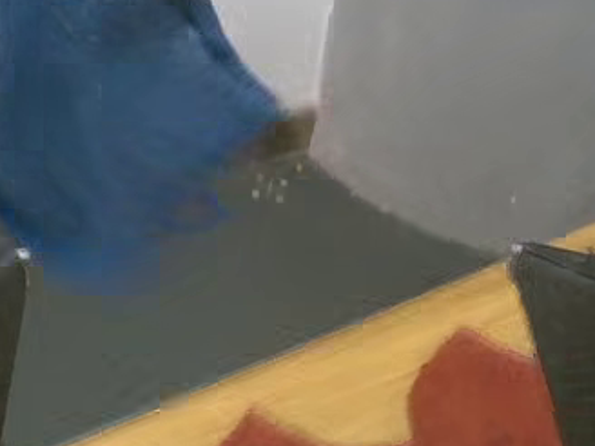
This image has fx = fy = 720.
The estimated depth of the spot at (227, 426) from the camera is 263 mm.
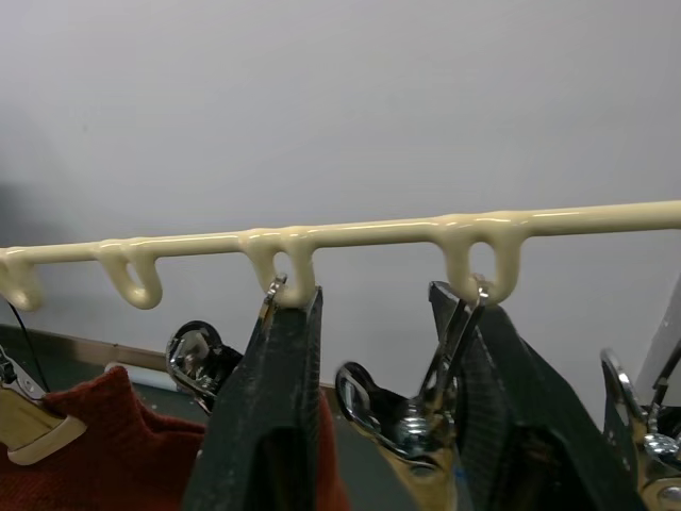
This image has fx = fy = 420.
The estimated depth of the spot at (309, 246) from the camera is 85 mm.
